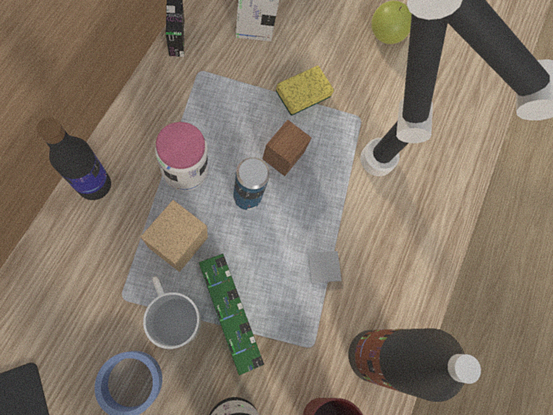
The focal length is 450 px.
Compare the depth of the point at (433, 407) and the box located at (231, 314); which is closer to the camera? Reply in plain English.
That would be the box located at (231, 314).
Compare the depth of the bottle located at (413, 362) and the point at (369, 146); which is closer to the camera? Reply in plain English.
That would be the bottle located at (413, 362).
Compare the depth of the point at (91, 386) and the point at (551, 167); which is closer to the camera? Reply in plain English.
That would be the point at (91, 386).
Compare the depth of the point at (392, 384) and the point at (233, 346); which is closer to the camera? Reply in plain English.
That would be the point at (392, 384).
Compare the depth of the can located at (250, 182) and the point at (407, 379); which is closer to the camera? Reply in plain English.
That would be the point at (407, 379).
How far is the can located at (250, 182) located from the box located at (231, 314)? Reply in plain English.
Estimated: 218 mm.
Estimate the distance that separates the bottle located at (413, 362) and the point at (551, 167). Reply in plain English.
Around 1657 mm.
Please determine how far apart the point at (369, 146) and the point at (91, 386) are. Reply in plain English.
Around 635 mm.
